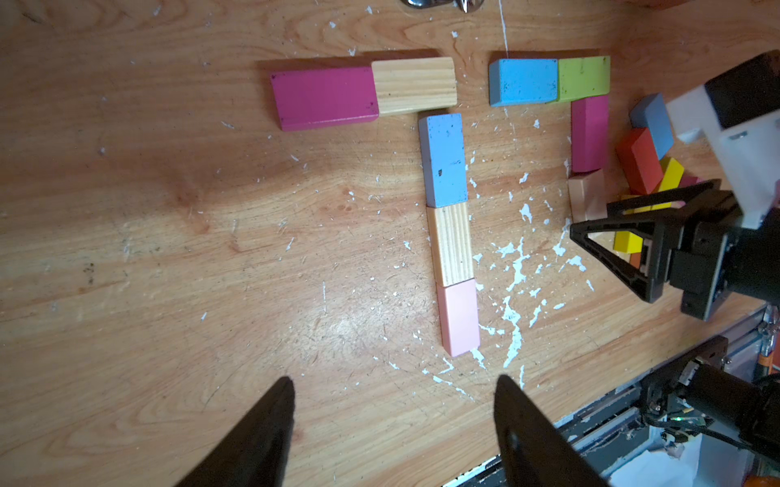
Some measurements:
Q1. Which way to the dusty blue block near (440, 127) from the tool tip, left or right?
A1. My answer: right.

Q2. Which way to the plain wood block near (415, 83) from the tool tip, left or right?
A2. My answer: right.

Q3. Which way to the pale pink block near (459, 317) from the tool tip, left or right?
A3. My answer: right.

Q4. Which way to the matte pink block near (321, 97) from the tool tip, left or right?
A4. My answer: left.

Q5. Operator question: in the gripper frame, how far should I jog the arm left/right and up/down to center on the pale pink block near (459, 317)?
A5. In the end effector's frame, pointing the fingers straight at the pale pink block near (459, 317) calls for a shift of 54 mm right and 70 mm down.

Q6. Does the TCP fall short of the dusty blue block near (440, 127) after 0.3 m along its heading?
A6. no

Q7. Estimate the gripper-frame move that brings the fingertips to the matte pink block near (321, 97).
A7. Move the gripper 43 mm left, 84 mm up and 117 mm forward.

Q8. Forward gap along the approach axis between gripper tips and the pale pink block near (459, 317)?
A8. Approximately 111 mm.

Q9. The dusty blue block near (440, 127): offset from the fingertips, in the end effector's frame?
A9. The fingertips will meet the dusty blue block near (440, 127) after a gripper-frame move of 32 mm right, 65 mm up and 141 mm forward.

